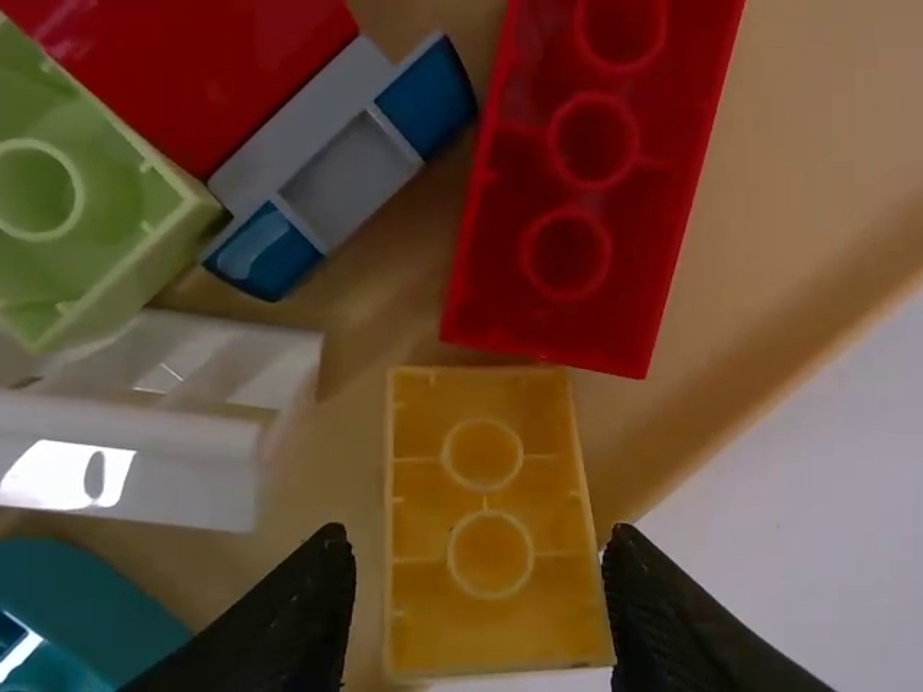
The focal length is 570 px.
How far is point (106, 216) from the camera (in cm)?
7.7
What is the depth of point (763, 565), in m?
0.122
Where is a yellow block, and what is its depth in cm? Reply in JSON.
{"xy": [491, 506], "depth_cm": 8.6}
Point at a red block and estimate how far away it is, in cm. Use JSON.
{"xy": [592, 173], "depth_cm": 8.2}
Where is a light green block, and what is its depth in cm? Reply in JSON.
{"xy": [85, 202], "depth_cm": 7.5}
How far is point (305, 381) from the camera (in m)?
0.099
